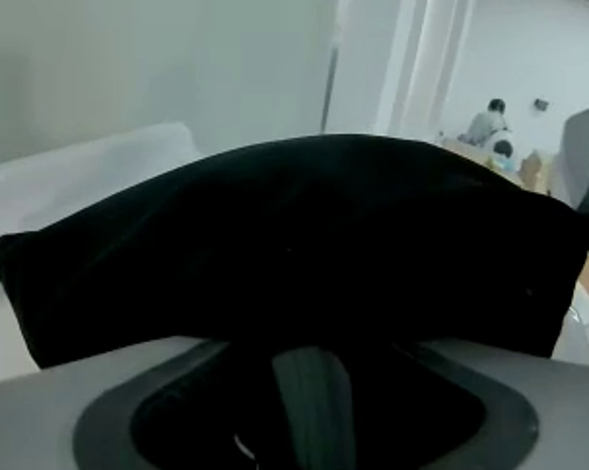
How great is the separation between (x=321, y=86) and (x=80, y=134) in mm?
780

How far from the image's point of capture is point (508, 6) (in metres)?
2.236

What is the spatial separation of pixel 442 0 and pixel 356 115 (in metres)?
1.199

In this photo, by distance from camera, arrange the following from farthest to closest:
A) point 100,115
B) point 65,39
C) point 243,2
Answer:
point 243,2, point 100,115, point 65,39

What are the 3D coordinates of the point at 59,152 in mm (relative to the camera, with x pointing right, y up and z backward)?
(-255, 80, -260)

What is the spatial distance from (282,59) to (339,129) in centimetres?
43.9

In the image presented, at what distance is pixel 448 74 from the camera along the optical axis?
1.915 meters

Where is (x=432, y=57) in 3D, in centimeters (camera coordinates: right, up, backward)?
(87.4, 109.3, -151.4)

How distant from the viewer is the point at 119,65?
0.364m

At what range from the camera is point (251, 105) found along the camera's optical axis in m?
0.670

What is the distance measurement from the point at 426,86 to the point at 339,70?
102.9 centimetres

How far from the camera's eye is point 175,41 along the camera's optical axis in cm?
42.2

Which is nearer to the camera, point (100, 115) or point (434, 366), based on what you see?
point (434, 366)

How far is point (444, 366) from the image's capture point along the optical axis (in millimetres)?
81

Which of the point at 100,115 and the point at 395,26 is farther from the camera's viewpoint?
the point at 395,26

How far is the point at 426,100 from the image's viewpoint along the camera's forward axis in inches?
66.44

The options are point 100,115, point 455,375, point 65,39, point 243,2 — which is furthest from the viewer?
point 243,2

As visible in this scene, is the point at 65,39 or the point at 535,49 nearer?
the point at 65,39

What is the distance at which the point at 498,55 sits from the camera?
251.9 centimetres

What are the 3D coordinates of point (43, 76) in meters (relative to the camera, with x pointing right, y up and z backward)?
(-0.335, 0.194, -0.282)

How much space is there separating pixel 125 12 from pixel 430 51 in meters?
1.805

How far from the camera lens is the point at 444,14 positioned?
53.18 inches

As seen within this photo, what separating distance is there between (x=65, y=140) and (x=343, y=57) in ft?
3.010
